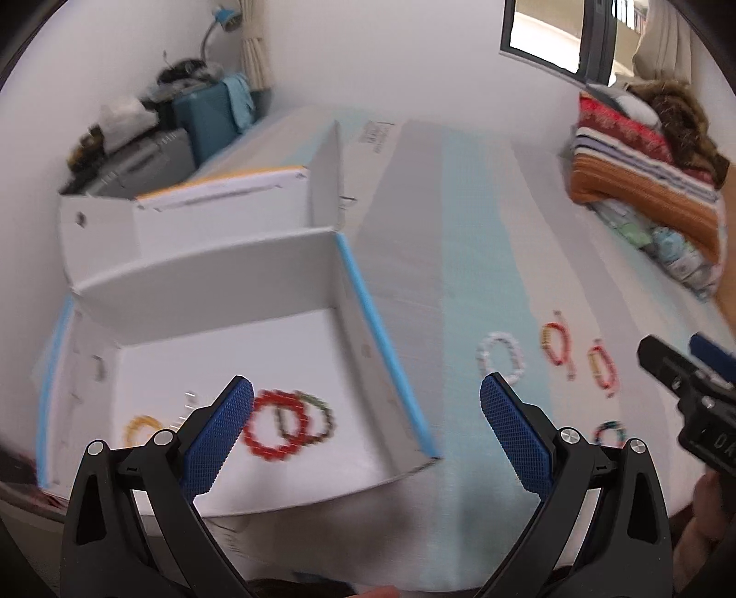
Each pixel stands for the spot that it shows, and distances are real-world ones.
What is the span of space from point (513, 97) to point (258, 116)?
1119 millimetres

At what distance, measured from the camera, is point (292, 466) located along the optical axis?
0.754 feet

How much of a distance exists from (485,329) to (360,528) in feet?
0.927

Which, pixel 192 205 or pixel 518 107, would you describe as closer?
pixel 192 205

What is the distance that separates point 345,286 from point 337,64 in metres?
1.127

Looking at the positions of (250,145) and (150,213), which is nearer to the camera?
(150,213)

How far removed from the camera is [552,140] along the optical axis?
898 millimetres

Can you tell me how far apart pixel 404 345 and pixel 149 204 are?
491mm

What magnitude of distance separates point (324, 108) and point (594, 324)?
1177mm

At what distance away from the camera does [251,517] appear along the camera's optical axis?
19.6 cm

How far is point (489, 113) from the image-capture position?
901 millimetres

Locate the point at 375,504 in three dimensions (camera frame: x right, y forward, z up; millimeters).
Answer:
(8, 214, -188)

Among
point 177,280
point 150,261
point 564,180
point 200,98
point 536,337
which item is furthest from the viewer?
point 564,180

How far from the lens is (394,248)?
45.8 cm

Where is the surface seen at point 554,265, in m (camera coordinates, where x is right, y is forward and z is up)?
(0.376, 0.471, 0.074)

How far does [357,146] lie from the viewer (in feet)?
2.584

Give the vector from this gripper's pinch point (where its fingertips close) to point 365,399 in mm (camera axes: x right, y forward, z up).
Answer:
(0, 153, -66)

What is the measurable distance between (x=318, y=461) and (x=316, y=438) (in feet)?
0.079

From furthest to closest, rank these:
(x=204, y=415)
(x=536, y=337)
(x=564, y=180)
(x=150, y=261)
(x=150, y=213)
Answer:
(x=564, y=180) > (x=150, y=213) > (x=536, y=337) > (x=150, y=261) > (x=204, y=415)

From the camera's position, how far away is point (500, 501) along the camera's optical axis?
211 mm

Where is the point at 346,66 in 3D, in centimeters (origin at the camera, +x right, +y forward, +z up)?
(-8.0, 85.9, 97.1)

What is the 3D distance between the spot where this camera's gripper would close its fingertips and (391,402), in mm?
84

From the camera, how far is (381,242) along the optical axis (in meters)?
0.467

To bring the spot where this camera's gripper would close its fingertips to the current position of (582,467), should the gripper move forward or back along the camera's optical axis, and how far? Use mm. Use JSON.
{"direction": "back", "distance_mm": 83}

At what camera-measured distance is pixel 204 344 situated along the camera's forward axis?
0.305 m

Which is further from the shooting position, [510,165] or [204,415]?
[510,165]

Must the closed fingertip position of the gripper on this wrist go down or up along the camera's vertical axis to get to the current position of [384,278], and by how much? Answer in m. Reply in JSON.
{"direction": "up", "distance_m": 0.070}
